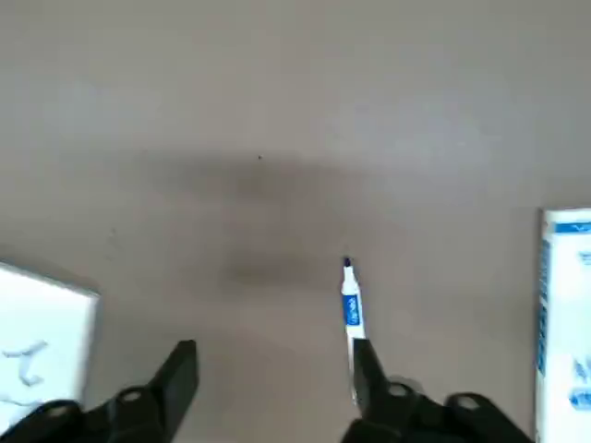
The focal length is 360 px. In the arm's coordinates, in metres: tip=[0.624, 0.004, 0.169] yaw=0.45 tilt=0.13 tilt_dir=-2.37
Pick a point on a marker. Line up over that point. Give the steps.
Marker: at (352, 293)
Going straight down, the gripper lands at: (310, 256)
Gap right in the image ≈ 0.037 m
Gap up in the image ≈ -0.030 m
Image right, in the arm's axes = (cos(yaw), sin(yaw)) = (cos(0.45), sin(0.45)) = (0.900, 0.435)
Image up, in the arm's axes = (-sin(yaw), cos(yaw)) = (-0.435, 0.900)
Move = gap right × image right + gap up × image up = 0.037 × (0.900, 0.435) + (-0.030) × (-0.435, 0.900) = (0.046, -0.011) m
Goal = tip + move = (0.624, 0.004) + (0.046, -0.011) = (0.670, -0.007) m
Distance to move = √(0.046² + (-0.011)²) = 0.047 m
Lined up before moving (within 0.02 m)? 0.047 ≥ 0.02, so no
